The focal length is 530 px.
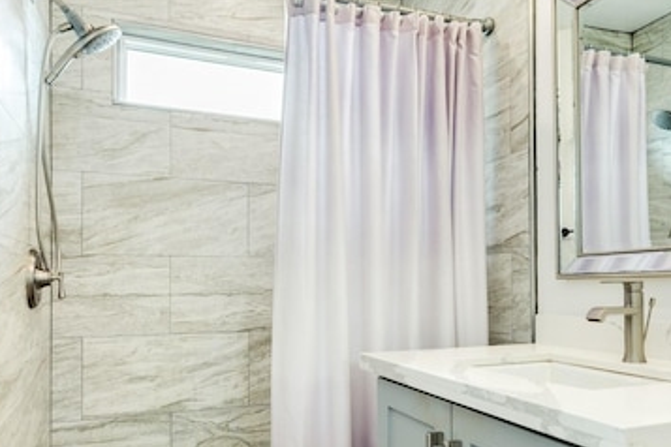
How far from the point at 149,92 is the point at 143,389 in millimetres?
1202

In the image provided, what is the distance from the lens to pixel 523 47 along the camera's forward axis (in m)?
1.80

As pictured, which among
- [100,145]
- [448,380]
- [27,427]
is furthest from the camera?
[100,145]

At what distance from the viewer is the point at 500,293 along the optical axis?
180 cm

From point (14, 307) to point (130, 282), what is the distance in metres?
0.62

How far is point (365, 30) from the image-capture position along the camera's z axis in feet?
5.87

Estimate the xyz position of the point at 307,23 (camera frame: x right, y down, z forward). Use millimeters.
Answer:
(-83, -621, 1755)

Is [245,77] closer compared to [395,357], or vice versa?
[395,357]

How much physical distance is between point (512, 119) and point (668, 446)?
1.37 meters

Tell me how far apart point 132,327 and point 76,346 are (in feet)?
0.68

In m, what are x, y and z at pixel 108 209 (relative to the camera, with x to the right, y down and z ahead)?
(-0.87, -0.04, 2.10)

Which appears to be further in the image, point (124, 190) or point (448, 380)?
point (124, 190)

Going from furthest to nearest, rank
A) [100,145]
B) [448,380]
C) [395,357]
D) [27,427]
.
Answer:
[100,145]
[27,427]
[395,357]
[448,380]

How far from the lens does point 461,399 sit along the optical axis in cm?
94

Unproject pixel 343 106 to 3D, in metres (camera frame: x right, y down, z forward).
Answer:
(0.03, -0.36, 1.73)

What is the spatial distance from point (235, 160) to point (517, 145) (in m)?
1.14

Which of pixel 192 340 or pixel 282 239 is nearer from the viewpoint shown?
pixel 282 239

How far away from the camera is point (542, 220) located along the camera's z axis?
5.45 ft

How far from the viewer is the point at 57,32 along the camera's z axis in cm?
189

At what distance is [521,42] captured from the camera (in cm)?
181

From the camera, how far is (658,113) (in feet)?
4.27

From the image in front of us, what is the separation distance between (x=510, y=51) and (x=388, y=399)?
1.28m

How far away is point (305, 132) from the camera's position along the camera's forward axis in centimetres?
169
